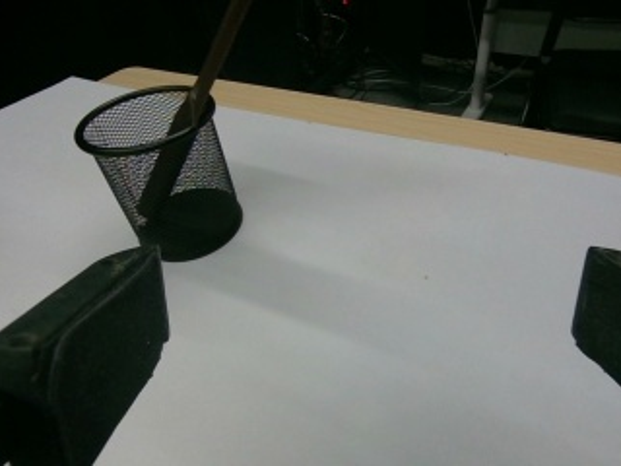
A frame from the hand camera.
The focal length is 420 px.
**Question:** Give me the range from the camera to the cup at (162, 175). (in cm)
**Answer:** 26.6 centimetres

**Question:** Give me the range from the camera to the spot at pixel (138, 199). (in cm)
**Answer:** 27.8 centimetres

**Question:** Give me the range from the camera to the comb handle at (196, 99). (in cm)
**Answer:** 26.6 centimetres

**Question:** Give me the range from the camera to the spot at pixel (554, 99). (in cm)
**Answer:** 86.6 centimetres

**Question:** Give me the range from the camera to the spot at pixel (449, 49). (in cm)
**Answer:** 186.5 centimetres

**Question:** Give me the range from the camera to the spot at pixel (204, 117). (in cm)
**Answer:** 26.7 centimetres

